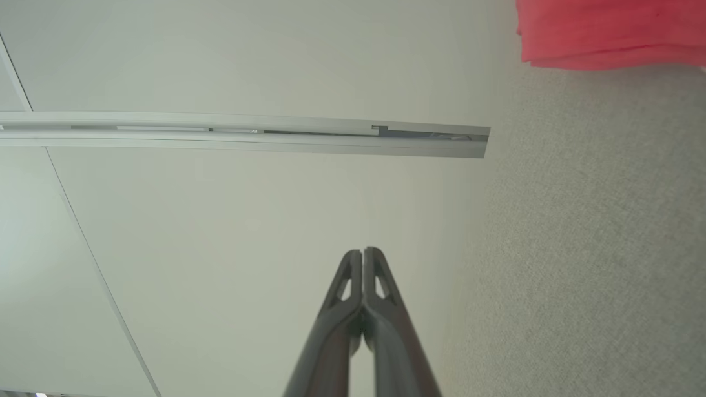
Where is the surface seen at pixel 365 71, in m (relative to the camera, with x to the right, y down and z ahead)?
(0.025, -0.257, 0.671)

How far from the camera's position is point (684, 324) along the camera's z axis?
0.124 m

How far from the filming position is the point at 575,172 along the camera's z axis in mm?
202

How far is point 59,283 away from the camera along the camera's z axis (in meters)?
0.885

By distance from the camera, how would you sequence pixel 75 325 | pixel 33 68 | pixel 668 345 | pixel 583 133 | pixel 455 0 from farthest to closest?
pixel 75 325, pixel 33 68, pixel 455 0, pixel 583 133, pixel 668 345

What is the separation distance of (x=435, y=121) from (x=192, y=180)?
0.582 meters

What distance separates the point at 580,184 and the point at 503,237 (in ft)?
0.360

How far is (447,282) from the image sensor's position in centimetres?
83.6

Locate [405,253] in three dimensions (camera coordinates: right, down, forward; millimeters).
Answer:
(140, 143, 823)

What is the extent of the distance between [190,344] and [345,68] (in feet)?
3.111

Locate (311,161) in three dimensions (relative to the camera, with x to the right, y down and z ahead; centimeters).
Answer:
(-9.6, -8.6, 75.3)

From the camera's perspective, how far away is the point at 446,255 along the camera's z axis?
2.671 feet

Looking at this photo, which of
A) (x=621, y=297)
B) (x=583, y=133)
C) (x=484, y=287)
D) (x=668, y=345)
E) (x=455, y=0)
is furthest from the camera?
(x=455, y=0)

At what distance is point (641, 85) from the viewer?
6.14 inches

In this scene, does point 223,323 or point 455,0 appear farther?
point 223,323

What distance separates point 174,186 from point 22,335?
782 millimetres

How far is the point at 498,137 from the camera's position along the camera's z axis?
332mm

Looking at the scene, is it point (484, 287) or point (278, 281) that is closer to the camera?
point (484, 287)

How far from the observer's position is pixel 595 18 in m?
0.170

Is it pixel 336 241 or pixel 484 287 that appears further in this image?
pixel 336 241

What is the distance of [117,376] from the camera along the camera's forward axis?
1.032 meters

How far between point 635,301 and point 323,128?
64.7 centimetres

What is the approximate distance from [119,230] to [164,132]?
320mm
